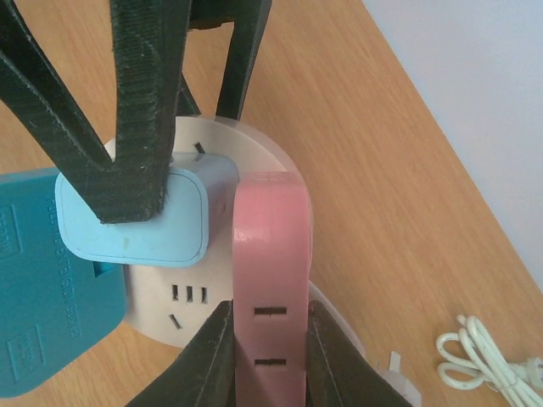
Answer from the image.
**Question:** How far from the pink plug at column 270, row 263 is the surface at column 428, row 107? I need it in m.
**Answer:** It comes to 0.519 meters.

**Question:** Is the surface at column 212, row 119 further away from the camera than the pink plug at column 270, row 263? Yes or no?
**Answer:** Yes

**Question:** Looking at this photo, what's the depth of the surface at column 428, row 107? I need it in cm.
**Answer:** I'd say 51.0 centimeters.

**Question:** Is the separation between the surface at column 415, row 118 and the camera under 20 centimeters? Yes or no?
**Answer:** No

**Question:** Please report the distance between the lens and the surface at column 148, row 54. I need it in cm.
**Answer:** About 6.8 centimeters from the camera.

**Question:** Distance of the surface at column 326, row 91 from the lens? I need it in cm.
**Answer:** Roughly 41.9 centimeters.

